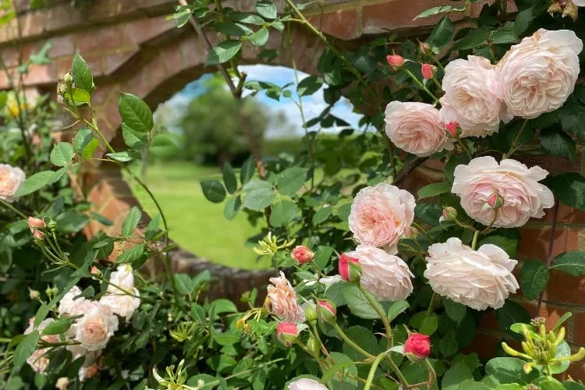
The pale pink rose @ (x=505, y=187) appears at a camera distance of 79.5 centimetres.
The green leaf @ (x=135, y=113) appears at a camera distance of 91.5 centimetres.
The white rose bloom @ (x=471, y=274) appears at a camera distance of 77.8 centimetres.
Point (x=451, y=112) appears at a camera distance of 84.8 centimetres.
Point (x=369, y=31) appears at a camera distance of 106.6 centimetres.
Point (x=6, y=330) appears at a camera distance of 133.0 centimetres.
